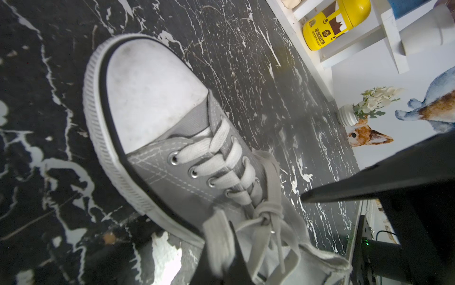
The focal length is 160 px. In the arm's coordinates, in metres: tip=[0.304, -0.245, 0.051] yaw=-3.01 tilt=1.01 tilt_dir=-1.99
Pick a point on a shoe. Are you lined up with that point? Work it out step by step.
Shoe: pixel (179, 162)
Where the gripper would land, going straight down: (203, 224)
Error right in the image ≈ -0.029 m
Error up in the image ≈ 0.034 m
Image right, in the arm's axes = (cos(yaw), sin(yaw)) = (cos(-3.01), sin(-3.01)) = (-0.991, -0.131)
Image up, in the arm's axes = (-sin(yaw), cos(yaw)) = (0.131, -0.991)
Move = error right × image right + error up × image up = -0.029 × (-0.991, -0.131) + 0.034 × (0.131, -0.991) = (0.033, -0.030) m
Target = tip + move = (0.304, -0.245) + (0.033, -0.030) = (0.337, -0.275) m
Length of the move = √(0.033² + (-0.030)²) = 0.045 m
Lined up (within 0.02 m)? 0.045 ≥ 0.02, so no
